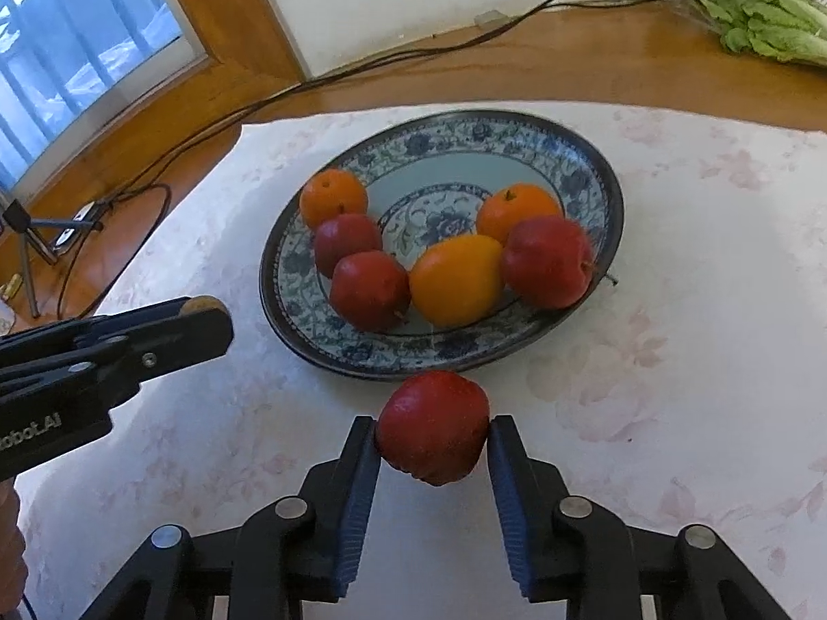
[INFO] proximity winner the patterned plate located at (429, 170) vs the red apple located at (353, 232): The red apple.
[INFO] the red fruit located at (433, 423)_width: 2.9 centimeters.
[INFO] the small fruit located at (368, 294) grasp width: 3.2 centimeters.
